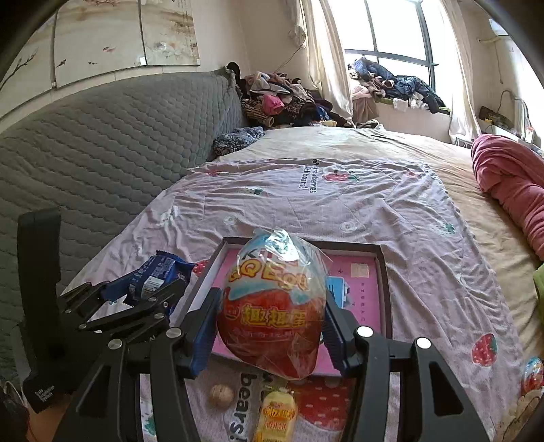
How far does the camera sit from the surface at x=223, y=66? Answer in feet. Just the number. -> 4.7
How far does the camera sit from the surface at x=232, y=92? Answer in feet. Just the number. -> 4.2
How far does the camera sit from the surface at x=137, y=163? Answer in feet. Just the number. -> 2.2
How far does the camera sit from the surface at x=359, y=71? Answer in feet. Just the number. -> 5.8
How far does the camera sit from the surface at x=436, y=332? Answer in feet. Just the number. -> 0.7
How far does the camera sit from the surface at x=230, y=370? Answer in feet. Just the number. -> 0.8
